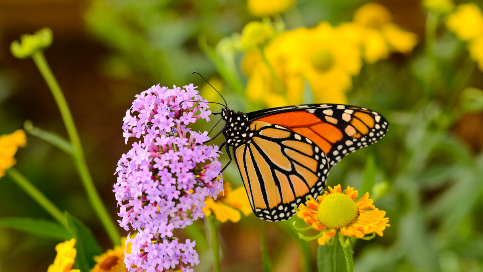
| distance from camera to the spot at pixel (x=263, y=163) | 0.23 meters. |
| the monarch butterfly distance from viewpoint | 0.23 meters. |
| farther one between the spot at pixel (x=347, y=114) and the spot at pixel (x=181, y=213) | The spot at pixel (x=347, y=114). |
| measured depth of the green stem at (x=77, y=147) | 0.23 meters. |
